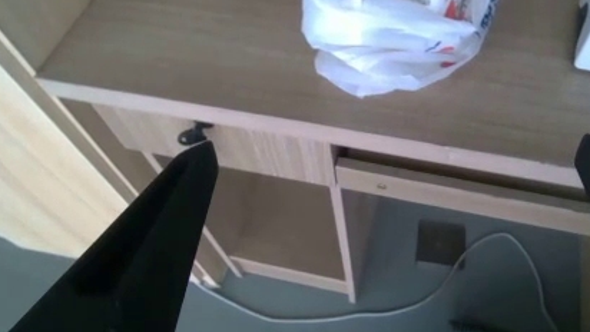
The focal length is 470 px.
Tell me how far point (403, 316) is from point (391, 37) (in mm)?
790

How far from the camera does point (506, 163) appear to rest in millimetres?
421

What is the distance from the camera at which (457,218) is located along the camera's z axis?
114.5 cm

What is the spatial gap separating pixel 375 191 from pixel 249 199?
54.7 centimetres

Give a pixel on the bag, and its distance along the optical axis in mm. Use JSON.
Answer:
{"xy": [380, 23], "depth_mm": 413}

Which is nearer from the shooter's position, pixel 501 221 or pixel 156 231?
pixel 156 231

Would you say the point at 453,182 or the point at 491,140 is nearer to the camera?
the point at 491,140

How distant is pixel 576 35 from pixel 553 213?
0.20 metres

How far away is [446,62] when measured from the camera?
0.44m

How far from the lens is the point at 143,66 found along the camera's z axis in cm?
53.5

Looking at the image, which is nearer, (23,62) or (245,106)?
(245,106)

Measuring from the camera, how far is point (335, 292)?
3.610ft

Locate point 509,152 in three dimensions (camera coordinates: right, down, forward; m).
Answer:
(0.201, -0.012, 0.418)

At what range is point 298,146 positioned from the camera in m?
0.54

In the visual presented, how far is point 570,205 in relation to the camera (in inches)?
19.74

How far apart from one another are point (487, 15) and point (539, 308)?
2.653ft

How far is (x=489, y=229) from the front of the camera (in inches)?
43.93

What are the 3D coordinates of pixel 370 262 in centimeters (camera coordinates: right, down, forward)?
(18.6, 23.6, 112.0)
